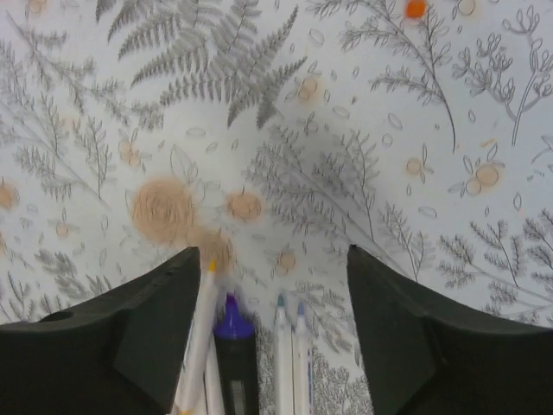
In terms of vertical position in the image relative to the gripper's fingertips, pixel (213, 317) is further down.
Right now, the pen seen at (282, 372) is 11.9cm from the gripper tips.
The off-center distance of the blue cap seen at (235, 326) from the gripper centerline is 2.5cm to the left.
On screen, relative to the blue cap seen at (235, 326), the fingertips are higher.
